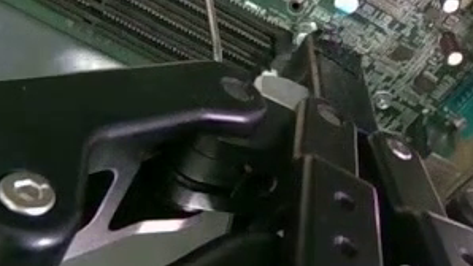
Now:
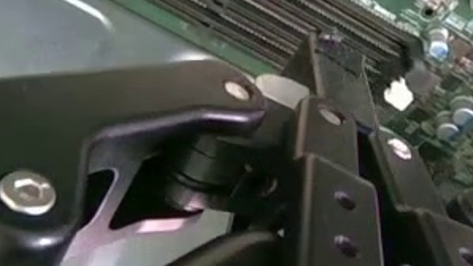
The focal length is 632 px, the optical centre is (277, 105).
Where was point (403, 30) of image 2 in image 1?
[274, 24]
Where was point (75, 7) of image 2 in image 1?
out of view
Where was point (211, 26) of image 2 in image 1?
[94, 22]
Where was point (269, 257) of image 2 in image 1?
on the gripper
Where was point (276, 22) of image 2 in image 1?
[155, 19]
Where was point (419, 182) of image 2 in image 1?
on the gripper
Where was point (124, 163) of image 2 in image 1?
on the gripper
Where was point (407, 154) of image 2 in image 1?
on the gripper
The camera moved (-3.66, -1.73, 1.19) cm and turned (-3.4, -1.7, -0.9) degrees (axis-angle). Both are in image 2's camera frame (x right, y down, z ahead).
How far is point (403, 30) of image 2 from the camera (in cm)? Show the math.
Same point in image 1: (274, 24)
Lens distortion: small
With the camera's turn undone = (274, 24) rotated by (3.4, 1.7, 0.9) degrees = (294, -14)
Disparity in x = 294 - 403 = -109 px
Pixels from centre = 294 - 277 = 17 px
Depth = (focal length · move right - pixels from centre · move ahead) / disparity = (632 · (-3.66) - 17 · 1.19) / (-109) = (-2313.12 - 20.23) / (-109) = -2333.35 / (-109) = 21.4 cm
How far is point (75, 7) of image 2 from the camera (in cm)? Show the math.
Same point in image 1: out of view, so can't triangulate
Depth ≈ 21.2 cm
